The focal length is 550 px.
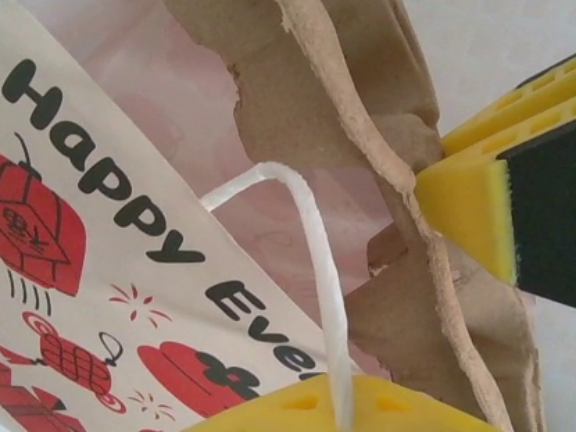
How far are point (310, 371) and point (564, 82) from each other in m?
0.116

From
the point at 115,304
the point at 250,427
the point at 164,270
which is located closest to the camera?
the point at 250,427

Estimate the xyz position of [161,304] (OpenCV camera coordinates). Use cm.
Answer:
(-4.0, 2.9, 17.9)

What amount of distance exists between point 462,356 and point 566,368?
0.582 m

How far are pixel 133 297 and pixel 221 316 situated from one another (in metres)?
0.034

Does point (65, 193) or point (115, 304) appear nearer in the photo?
point (65, 193)

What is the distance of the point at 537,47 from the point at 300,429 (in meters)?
0.618

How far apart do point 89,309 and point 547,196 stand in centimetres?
16.0

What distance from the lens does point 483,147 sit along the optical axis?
0.452 ft

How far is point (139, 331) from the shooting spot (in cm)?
19.8

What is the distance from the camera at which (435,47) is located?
2.184 feet

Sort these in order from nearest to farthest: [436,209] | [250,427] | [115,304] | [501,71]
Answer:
1. [250,427]
2. [436,209]
3. [115,304]
4. [501,71]

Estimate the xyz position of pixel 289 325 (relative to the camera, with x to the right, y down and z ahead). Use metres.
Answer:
(0.001, 0.032, 0.157)

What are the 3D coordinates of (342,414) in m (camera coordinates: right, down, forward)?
(0.008, 0.028, 0.074)

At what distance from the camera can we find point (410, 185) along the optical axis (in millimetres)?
139

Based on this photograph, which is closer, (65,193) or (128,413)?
(65,193)

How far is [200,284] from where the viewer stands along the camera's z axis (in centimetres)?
16.2

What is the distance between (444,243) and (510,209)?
0.026 meters

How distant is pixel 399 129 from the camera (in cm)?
15.8

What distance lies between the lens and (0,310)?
0.239 metres

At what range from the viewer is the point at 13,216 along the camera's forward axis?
0.182m

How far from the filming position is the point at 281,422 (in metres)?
0.073

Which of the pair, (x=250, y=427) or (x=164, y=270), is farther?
(x=164, y=270)
